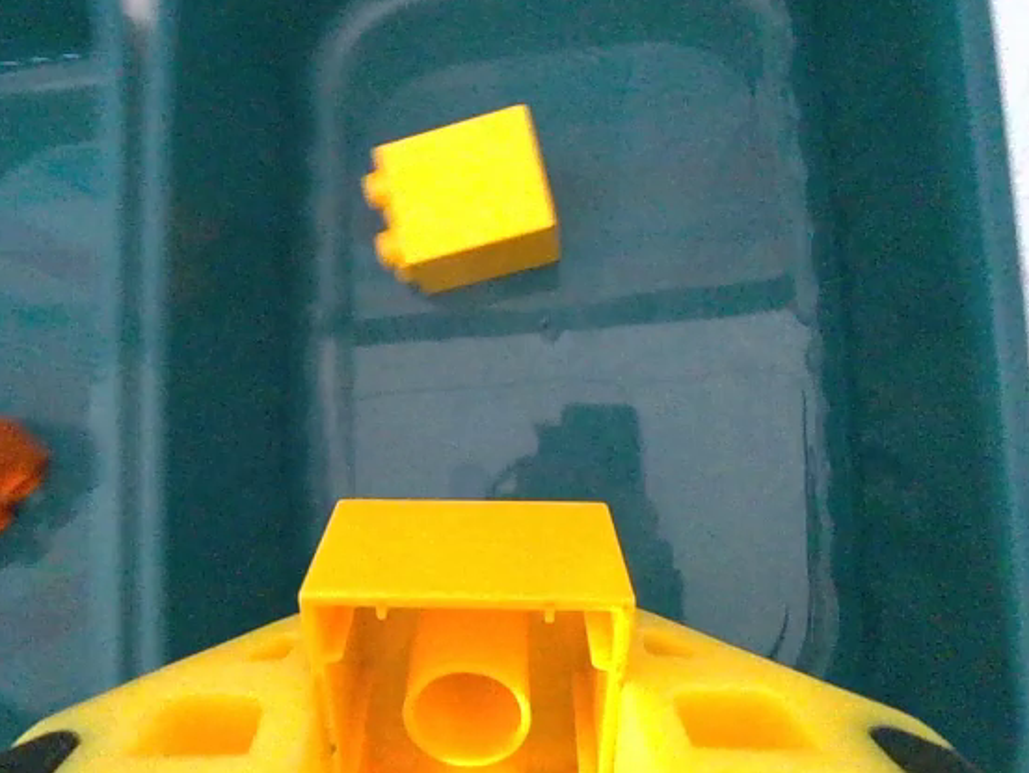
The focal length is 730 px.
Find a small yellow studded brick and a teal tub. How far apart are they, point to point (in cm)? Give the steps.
Small yellow studded brick: pixel (458, 189), depth ≈ 17.5 cm
Teal tub: pixel (769, 351), depth ≈ 19.0 cm
Offset across the image ≈ 8.9 cm
Depth offset = 19.0 - 17.5 = 1.5 cm
Total distance = sqrt(offset across the image^2 + depth offset^2) = sqrt(8.9^2 + 1.5^2) = 9.0 cm
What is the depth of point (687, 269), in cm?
19.5
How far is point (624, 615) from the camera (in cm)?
6.9
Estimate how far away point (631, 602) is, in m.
0.07
